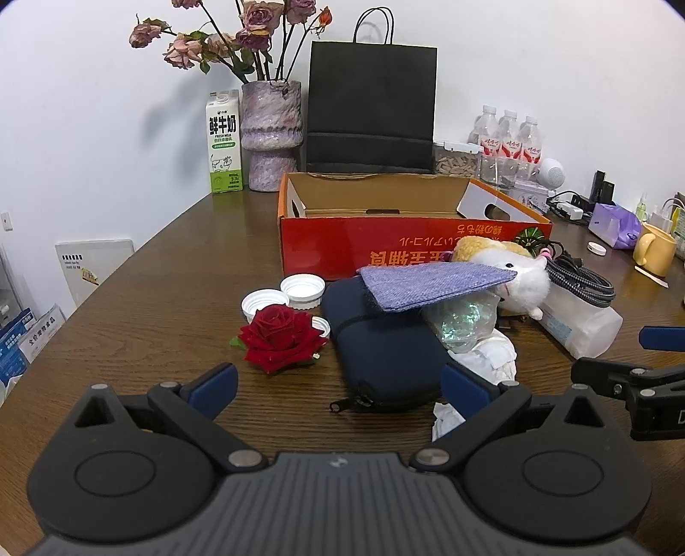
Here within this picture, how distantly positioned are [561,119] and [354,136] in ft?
1.883

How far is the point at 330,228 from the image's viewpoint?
0.982 ft

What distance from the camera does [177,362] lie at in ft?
0.737

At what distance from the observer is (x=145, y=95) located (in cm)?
61.5

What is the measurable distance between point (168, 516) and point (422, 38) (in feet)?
2.698

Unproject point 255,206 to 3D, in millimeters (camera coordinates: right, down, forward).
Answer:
(-156, -148, 563)

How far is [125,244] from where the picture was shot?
836mm

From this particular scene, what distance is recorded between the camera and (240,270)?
13.94 inches

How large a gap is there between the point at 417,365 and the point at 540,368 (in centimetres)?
12.2

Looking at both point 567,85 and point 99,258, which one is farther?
point 99,258

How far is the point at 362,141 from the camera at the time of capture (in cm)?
59.0

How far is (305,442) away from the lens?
0.573 feet

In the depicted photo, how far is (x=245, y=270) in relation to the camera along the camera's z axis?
354 mm

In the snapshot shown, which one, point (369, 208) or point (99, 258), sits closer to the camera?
point (369, 208)

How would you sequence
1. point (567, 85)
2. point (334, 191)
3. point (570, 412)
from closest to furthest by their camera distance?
1. point (570, 412)
2. point (334, 191)
3. point (567, 85)

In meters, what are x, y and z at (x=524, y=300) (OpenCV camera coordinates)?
(0.145, 0.011, 0.221)

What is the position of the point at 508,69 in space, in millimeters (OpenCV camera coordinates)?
(411, -529, 563)

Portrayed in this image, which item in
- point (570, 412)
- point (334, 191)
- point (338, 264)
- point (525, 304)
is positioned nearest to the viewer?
point (570, 412)

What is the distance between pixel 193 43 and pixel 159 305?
47.2cm

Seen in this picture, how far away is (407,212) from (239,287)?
0.337 m

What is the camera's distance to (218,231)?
1.509ft

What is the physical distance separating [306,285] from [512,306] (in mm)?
182

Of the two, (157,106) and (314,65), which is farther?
(157,106)
